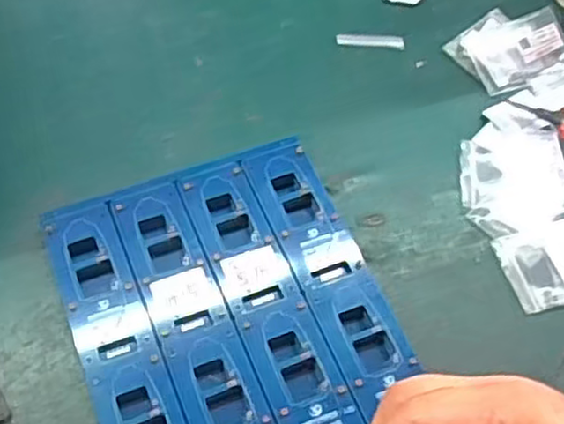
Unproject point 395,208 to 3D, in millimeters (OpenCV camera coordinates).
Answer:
(67, -2, 427)

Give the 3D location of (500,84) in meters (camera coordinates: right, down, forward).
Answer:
(0.144, -0.086, 0.481)

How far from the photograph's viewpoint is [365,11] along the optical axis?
50.7 centimetres

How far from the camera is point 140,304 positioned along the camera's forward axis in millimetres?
361

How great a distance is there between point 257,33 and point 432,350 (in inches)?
9.61

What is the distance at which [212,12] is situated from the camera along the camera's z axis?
19.27 inches

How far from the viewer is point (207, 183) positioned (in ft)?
1.318

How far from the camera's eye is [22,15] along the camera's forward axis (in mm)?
460

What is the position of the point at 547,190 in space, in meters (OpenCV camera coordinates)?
(0.161, -0.013, 0.445)

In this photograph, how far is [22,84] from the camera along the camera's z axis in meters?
0.435

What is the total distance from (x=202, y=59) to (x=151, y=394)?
0.766ft

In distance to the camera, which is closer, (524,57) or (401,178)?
(401,178)

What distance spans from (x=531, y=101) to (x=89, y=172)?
0.963 ft

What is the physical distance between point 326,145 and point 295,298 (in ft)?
0.375

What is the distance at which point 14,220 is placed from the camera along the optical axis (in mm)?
389

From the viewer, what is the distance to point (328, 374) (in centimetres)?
35.7

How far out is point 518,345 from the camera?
1.303ft

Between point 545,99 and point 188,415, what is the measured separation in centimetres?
31.5

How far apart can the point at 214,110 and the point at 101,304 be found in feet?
0.503
